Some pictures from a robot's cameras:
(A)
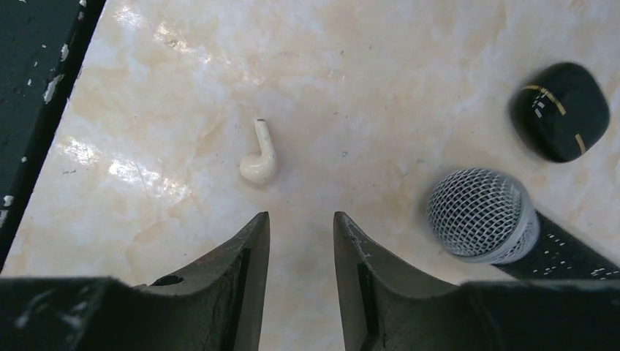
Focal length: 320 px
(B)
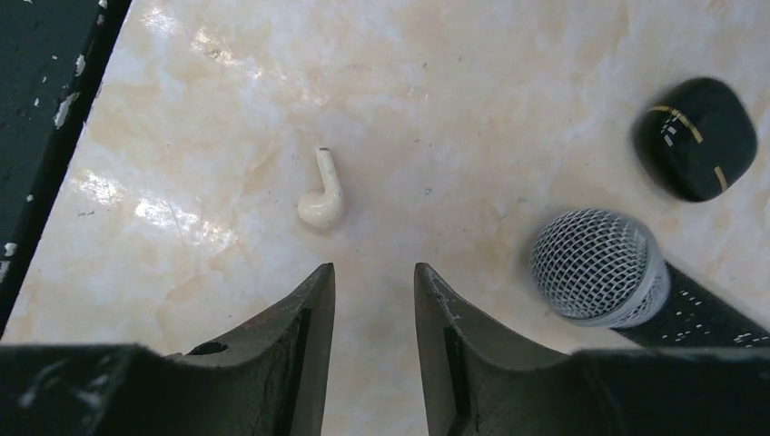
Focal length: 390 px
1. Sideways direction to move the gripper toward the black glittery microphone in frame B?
right
